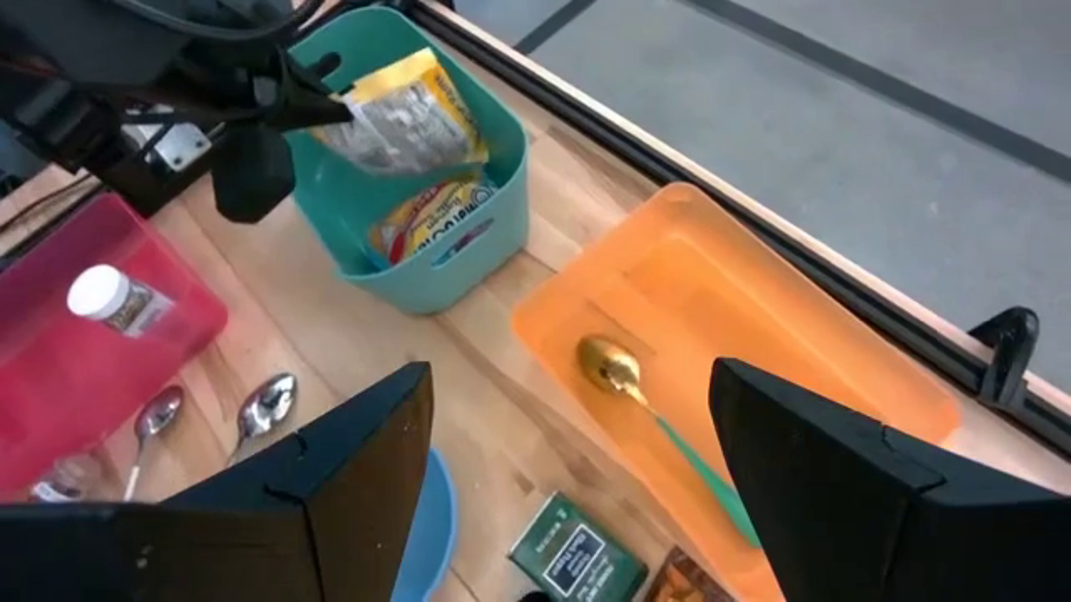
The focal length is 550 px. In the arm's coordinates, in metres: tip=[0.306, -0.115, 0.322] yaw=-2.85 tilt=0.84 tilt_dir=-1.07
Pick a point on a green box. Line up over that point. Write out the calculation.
Green box: at (566, 552)
Going straight down, the gripper lands at: (647, 520)
Offset right in the picture ≈ -0.056 m
Offset up in the picture ≈ -0.022 m
Picture right, in the arm's axes = (cos(yaw), sin(yaw)) = (cos(-2.85), sin(-2.85)) = (-0.958, -0.287)
Picture up, in the arm's axes = (-sin(yaw), cos(yaw)) = (0.287, -0.958)
Move = offset right × picture right + offset up × picture up = -0.056 × (-0.958, -0.287) + (-0.022) × (0.287, -0.958) = (0.047, 0.037) m
Target = tip + move = (0.306, -0.115) + (0.047, 0.037) = (0.353, -0.078) m
Length of the move = √(0.047² + 0.037²) = 0.060 m
Lined up already (within 0.02 m)? 0.060 ≥ 0.02, so no
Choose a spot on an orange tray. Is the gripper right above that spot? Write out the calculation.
Orange tray: at (678, 286)
Going straight down, the gripper lands at: (647, 520)
Offset right in the picture ≈ 0.043 m
Offset up in the picture ≈ 0.189 m
Picture right, in the arm's axes = (cos(yaw), sin(yaw)) = (cos(-2.85), sin(-2.85)) = (-0.958, -0.287)
Picture up, in the arm's axes = (-sin(yaw), cos(yaw)) = (0.287, -0.958)
Move = offset right × picture right + offset up × picture up = 0.043 × (-0.958, -0.287) + 0.189 × (0.287, -0.958) = (0.013, -0.193) m
Target = tip + move = (0.306, -0.115) + (0.013, -0.193) = (0.319, -0.308) m
Length of the move = √(0.013² + (-0.193)²) = 0.193 m
Lined up (within 0.02 m)? 0.193 ≥ 0.02, so no
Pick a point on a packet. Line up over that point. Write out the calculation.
Packet: at (410, 134)
Going straight down, the gripper lands at: (647, 520)
Offset right in the picture ≈ -0.156 m
Offset up in the picture ≈ 0.279 m
Picture right, in the arm's axes = (cos(yaw), sin(yaw)) = (cos(-2.85), sin(-2.85)) = (-0.958, -0.287)
Picture up, in the arm's axes = (-sin(yaw), cos(yaw)) = (0.287, -0.958)
Move = offset right × picture right + offset up × picture up = -0.156 × (-0.958, -0.287) + 0.279 × (0.287, -0.958) = (0.230, -0.223) m
Target = tip + move = (0.306, -0.115) + (0.230, -0.223) = (0.536, -0.338) m
Length of the move = √(0.230² + (-0.223)²) = 0.320 m
Lined up already (within 0.02 m)? 0.320 ≥ 0.02, so no
